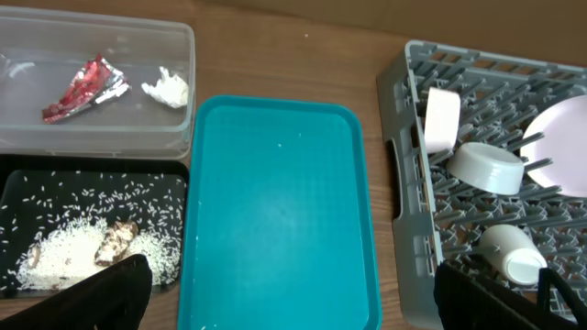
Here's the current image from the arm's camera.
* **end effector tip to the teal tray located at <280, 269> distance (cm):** 39.5
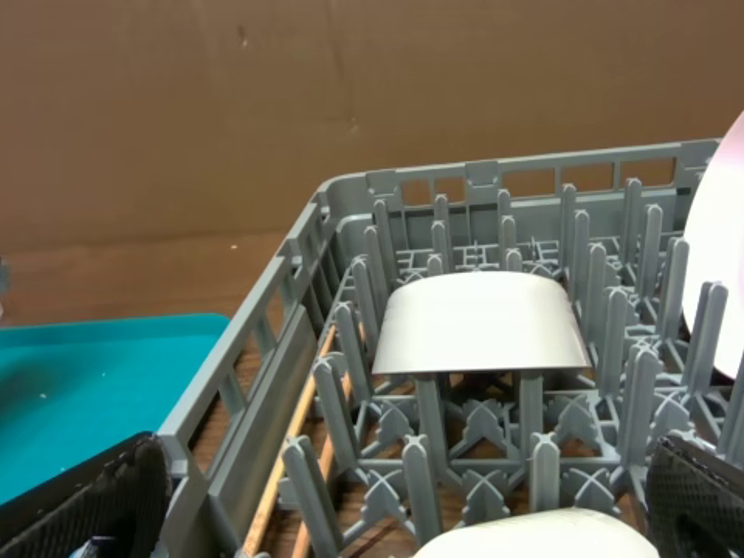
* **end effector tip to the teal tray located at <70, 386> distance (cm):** 43.3
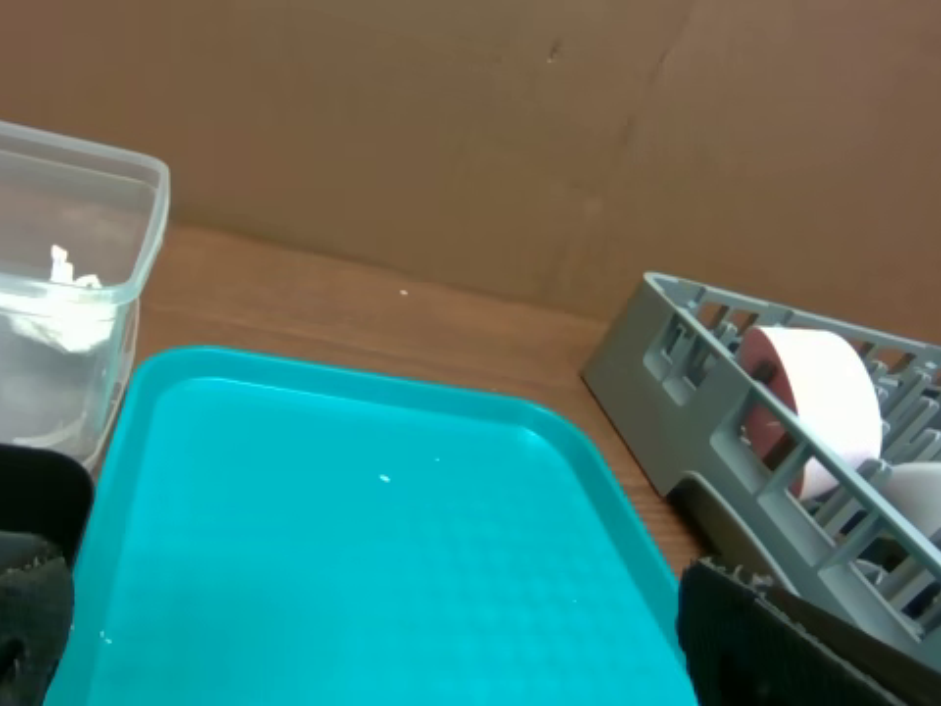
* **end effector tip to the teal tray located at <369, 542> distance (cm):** 23.7
